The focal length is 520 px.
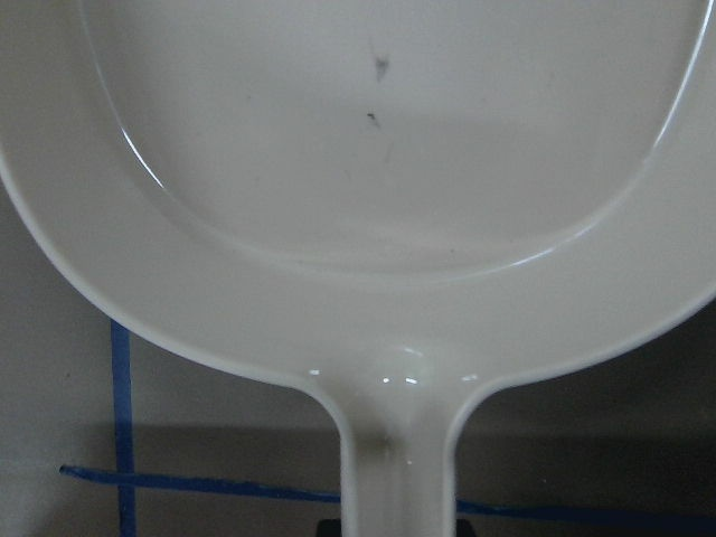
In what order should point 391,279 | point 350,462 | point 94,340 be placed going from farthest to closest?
point 94,340, point 391,279, point 350,462

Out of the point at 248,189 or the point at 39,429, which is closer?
the point at 248,189

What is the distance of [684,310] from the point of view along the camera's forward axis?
149mm

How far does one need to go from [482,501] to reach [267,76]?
0.254 m

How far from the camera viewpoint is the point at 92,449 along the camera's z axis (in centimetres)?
30.2

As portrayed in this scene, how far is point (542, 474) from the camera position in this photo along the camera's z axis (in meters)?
0.293

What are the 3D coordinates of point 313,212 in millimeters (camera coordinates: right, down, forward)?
(-16, -21, 184)

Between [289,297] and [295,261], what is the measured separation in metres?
0.014

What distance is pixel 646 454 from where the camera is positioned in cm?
28.8

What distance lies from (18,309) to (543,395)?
0.959ft

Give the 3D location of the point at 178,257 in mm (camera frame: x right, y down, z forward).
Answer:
(-59, -5, 171)

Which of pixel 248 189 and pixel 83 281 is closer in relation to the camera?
pixel 83 281

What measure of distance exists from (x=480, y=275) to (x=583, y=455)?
0.569 feet

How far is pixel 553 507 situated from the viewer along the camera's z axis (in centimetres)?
29.7

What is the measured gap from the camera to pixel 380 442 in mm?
156

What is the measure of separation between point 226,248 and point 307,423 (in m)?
0.148

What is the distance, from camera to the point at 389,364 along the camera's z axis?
167 millimetres

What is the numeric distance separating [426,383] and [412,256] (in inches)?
1.73

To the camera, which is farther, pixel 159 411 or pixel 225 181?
pixel 159 411

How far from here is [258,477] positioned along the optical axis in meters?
0.301

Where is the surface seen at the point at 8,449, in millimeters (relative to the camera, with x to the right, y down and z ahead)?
(-206, 105, 304)

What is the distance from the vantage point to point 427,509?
0.151 metres

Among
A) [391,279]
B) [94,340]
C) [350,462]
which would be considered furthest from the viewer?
[94,340]
